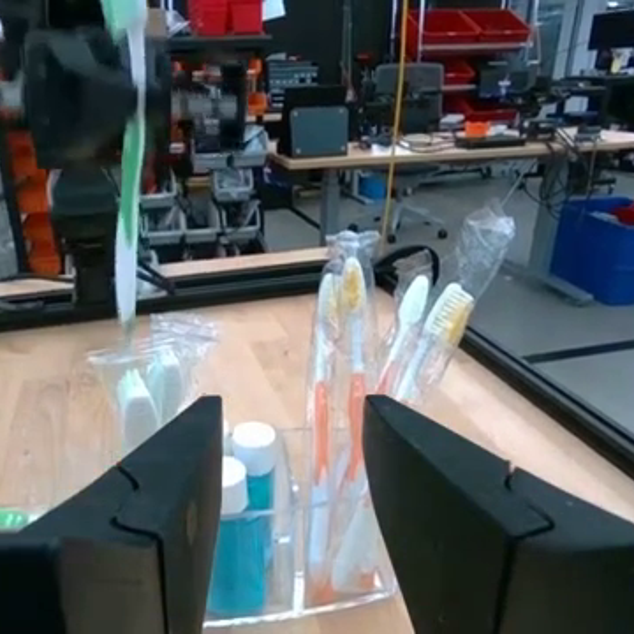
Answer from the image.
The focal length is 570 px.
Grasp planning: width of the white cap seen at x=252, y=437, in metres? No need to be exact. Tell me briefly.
To grasp the white cap seen at x=252, y=437, the gripper must open about 0.02 metres.

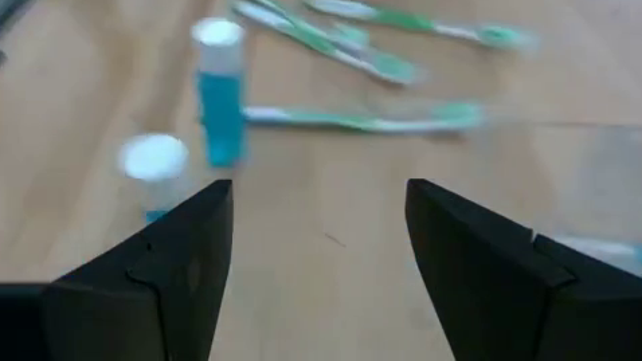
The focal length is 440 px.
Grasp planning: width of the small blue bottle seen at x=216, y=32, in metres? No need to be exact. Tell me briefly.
To grasp the small blue bottle seen at x=216, y=32, the gripper must open about 0.02 metres.

